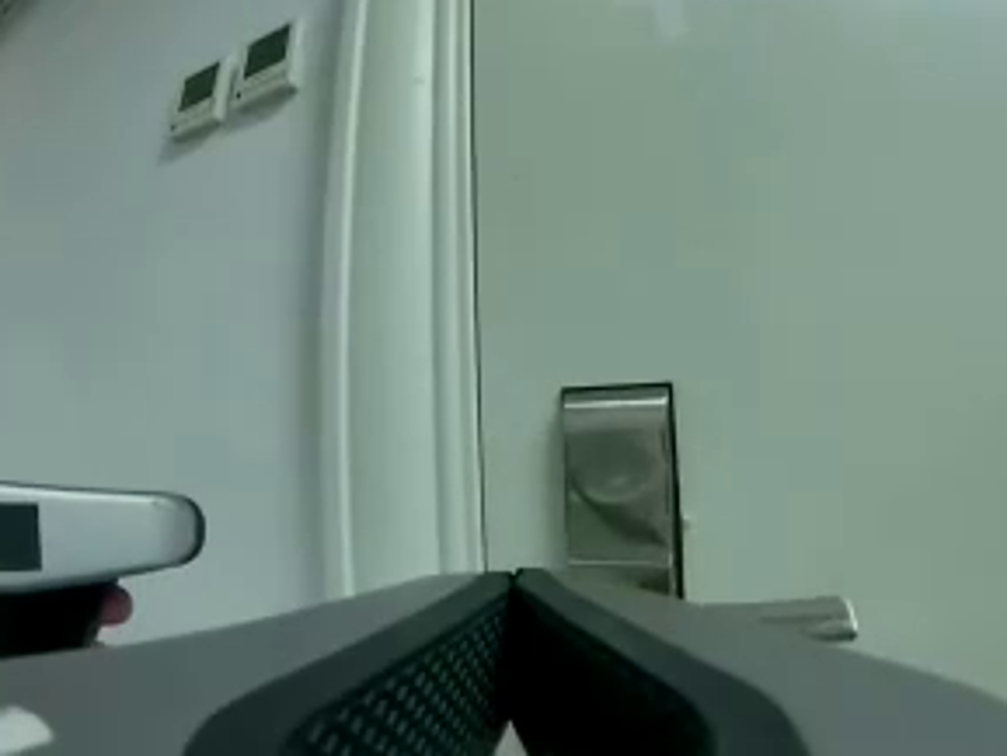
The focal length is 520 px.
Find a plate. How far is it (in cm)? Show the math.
Position in the image: (621, 472)
Edges: (561, 494), (679, 490)
Span in the image = sqrt((679 - 561)**2 + (494 - 490)**2) = 118 px
Real span ~ 7.1 cm
Depth = focal length * real span / span in the image = 520 * 7.1 / 118 = 31.3 cm
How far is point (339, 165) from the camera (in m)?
0.390
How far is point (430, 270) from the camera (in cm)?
37.3
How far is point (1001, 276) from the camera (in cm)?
23.9
